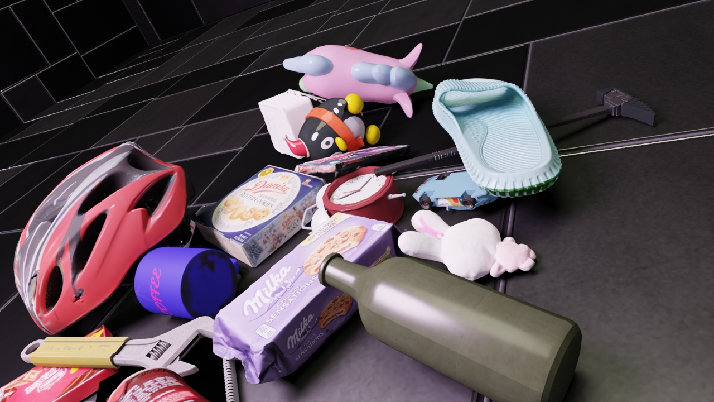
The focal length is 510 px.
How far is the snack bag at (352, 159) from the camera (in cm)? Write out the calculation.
Edges: (297, 172), (409, 148)
True span ≈ 15.6 cm
Span in the image = sqrt((409 - 297)^2 + (172 - 148)^2) = 115 px
Distance from the camera = focal length * true span / span in the image = 510 * 15.6 / 115 = 69.2 cm
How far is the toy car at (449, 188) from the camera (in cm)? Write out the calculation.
Edges: (414, 198), (496, 196)
True span ≈ 9.3 cm
Span in the image = sqrt((496 - 414)^2 + (198 - 196)^2) = 82 px
Distance from the camera = focal length * true span / span in the image = 510 * 9.3 / 82 = 57.8 cm
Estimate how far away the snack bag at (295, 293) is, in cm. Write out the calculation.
Edges: (227, 359), (389, 223)
True span ≈ 20.9 cm
Span in the image = sqrt((389 - 227)^2 + (359 - 223)^2) = 212 px
Distance from the camera = focal length * true span / span in the image = 510 * 20.9 / 212 = 50.3 cm
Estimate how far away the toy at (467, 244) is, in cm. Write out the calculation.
Edges: (411, 218), (532, 268)
True span ≈ 12.5 cm
Span in the image = sqrt((532 - 411)^2 + (268 - 218)^2) = 131 px
Distance from the camera = focal length * true span / span in the image = 510 * 12.5 / 131 = 48.7 cm
